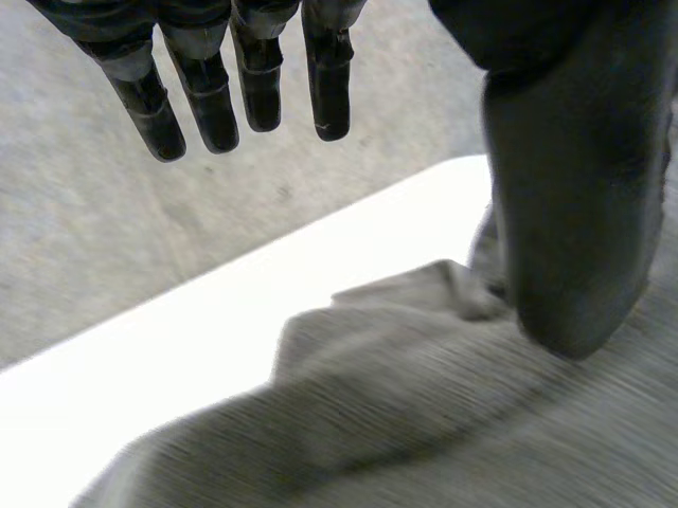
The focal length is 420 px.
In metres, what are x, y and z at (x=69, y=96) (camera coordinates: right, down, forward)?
(-0.356, -0.212, 0.542)

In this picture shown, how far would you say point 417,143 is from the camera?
905 mm

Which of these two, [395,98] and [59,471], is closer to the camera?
[59,471]

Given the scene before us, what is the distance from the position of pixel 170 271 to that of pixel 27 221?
19.2cm

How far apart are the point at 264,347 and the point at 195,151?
0.38 meters

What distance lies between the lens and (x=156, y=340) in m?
0.49

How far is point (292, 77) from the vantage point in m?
0.72

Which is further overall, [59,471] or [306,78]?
[306,78]

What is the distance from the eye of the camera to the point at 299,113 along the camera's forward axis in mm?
735

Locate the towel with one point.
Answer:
(424, 413)

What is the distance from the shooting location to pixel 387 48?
826mm

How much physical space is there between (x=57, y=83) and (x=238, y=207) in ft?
0.96

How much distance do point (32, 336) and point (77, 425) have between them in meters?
0.26

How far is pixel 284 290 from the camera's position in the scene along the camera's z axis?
513mm

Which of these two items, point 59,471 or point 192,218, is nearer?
point 59,471

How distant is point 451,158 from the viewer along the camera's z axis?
3.192 ft

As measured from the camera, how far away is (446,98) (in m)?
0.94

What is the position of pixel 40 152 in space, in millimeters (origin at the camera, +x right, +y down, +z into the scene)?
(-387, -136, 533)
